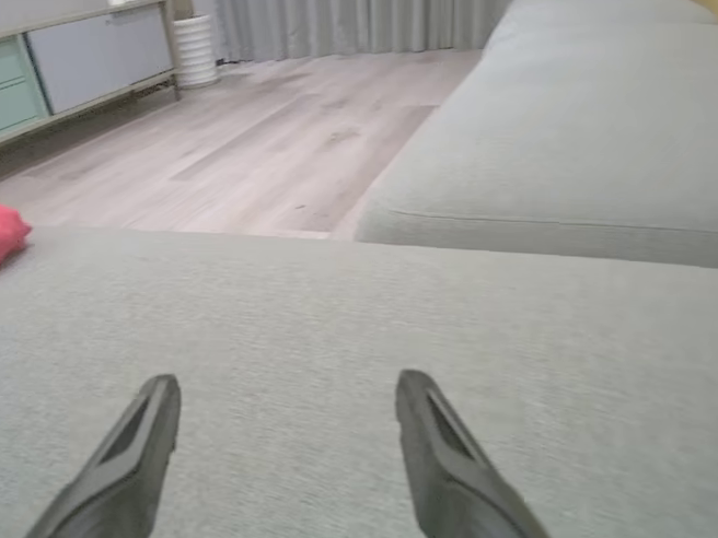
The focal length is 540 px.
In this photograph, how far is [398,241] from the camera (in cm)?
61.4

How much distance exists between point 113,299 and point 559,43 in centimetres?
107.2

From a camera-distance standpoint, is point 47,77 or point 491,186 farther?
point 47,77

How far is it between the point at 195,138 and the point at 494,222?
197.8cm

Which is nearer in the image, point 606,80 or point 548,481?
point 548,481

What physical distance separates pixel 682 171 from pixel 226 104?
2.579 m

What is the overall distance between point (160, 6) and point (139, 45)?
278mm

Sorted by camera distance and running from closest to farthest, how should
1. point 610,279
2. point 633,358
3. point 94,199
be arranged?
1. point 633,358
2. point 610,279
3. point 94,199

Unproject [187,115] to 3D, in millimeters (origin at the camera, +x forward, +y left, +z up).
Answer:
(2699, 850, 760)

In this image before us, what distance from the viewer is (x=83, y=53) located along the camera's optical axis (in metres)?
2.336

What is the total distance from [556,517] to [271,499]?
11.2 centimetres

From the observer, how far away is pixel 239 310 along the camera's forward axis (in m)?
0.352

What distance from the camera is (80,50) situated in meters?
2.323

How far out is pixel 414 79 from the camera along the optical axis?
2.869 metres

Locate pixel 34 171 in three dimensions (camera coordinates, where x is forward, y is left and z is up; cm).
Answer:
(210.5, 132.1, 41.1)

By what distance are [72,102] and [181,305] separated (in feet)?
7.761

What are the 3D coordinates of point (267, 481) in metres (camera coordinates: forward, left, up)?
(0.223, 0.039, -0.093)

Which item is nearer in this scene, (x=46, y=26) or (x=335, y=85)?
(x=46, y=26)

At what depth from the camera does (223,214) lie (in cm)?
152.9

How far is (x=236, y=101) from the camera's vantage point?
2.855m

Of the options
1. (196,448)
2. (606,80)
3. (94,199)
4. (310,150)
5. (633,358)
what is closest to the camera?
(196,448)

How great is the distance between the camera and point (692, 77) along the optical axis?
2.827ft

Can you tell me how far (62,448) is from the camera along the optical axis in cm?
24.6
